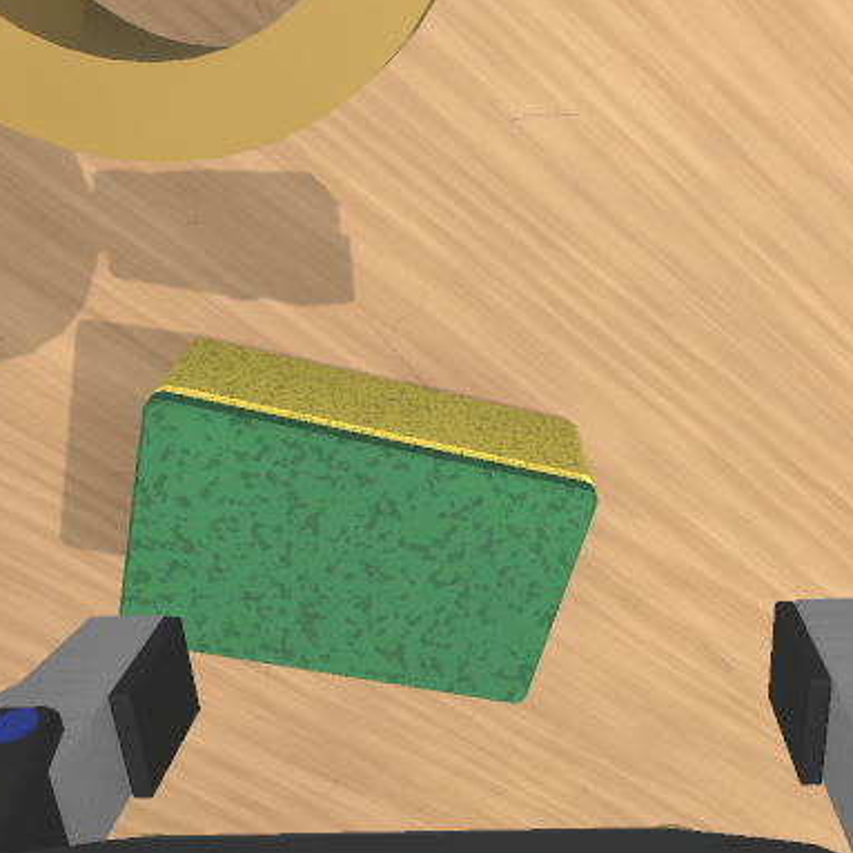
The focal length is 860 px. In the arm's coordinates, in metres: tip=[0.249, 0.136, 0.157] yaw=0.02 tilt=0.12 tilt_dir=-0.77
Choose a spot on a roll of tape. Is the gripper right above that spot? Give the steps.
Roll of tape: pixel (76, 50)
Where the gripper would land: (466, 340)
Offset right in the picture ≈ -0.059 m
Offset up in the picture ≈ 0.072 m
Picture right, in the arm's axes = (cos(yaw), sin(yaw)) = (cos(0.02), sin(0.02)) = (1.000, 0.020)
Picture up, in the arm's axes = (-sin(yaw), cos(yaw)) = (-0.020, 1.000)
Move = offset right * picture right + offset up * picture up = -0.059 * (1.000, 0.020) + 0.072 * (-0.020, 1.000) = (-0.060, 0.071) m
Goal = tip + move = (0.249, 0.136) + (-0.060, 0.071) = (0.189, 0.207) m
Length of the move = sqrt((-0.060)^2 + 0.071^2) = 0.093 m
Lined up (within 0.02 m)? 0.093 >= 0.02, so no
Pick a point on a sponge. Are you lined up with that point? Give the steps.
Sponge: pixel (353, 522)
Where the gripper would land: (466, 340)
Offset right in the picture ≈ -0.028 m
Offset up in the picture ≈ -0.026 m
Picture right, in the arm's axes = (cos(yaw), sin(yaw)) = (cos(0.02), sin(0.02)) = (1.000, 0.020)
Picture up, in the arm's axes = (-sin(yaw), cos(yaw)) = (-0.020, 1.000)
Move = offset right * picture right + offset up * picture up = -0.028 * (1.000, 0.020) + (-0.026) * (-0.020, 1.000) = (-0.027, -0.027) m
Goal = tip + move = (0.249, 0.136) + (-0.027, -0.027) = (0.222, 0.109) m
Length of the move = sqrt((-0.027)^2 + (-0.027)^2) = 0.038 m
Lined up (within 0.02 m)? 0.038 >= 0.02, so no
